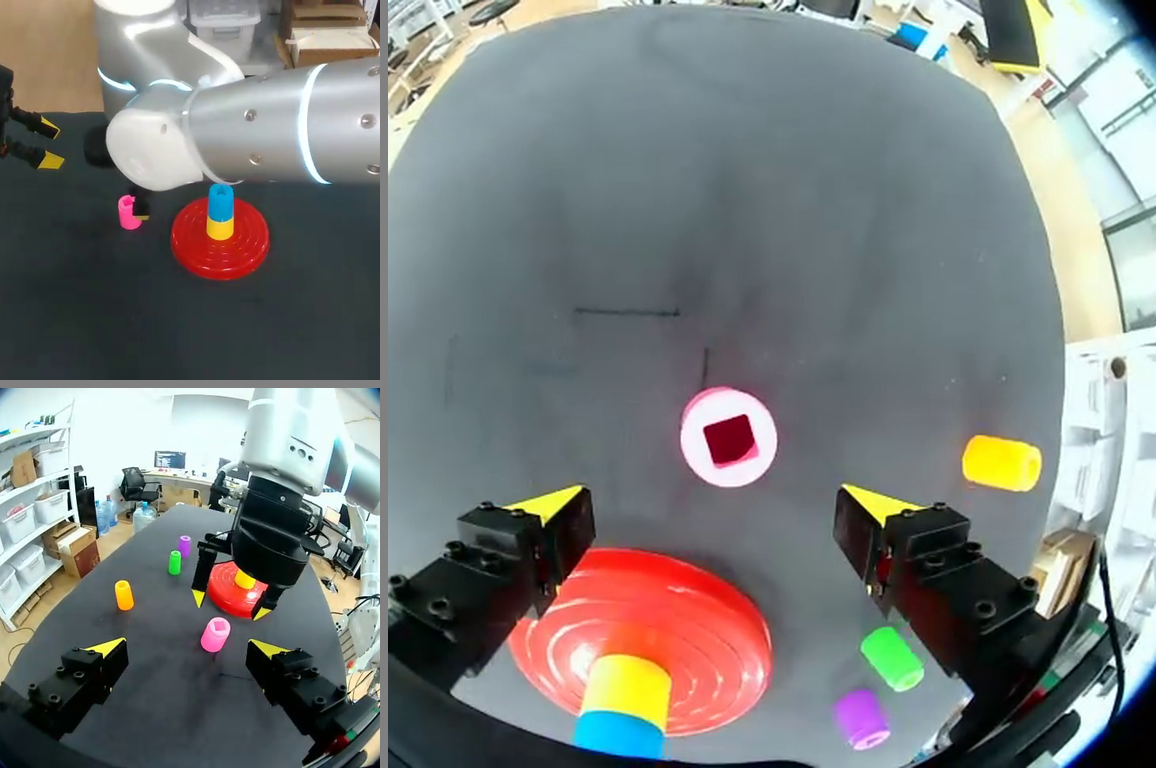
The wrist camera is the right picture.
Estimate the camera's range to the pink cylinder located at <726, 437>.
122 millimetres
Depth of the desk located at <715, 192> from the viewer?
169 millimetres
At what distance from the camera does the spot at <875, 169> appear?
188 millimetres
Estimate the distance between the camera and the spot at <711, 302>.
169 millimetres
Which is further off, the spot at <596, 361> or the spot at <950, 202>?
the spot at <950, 202>
Distance of the spot at <782, 397> from the lens?
175 millimetres
what is distance of the spot at <612, 213> to the camera
159 millimetres
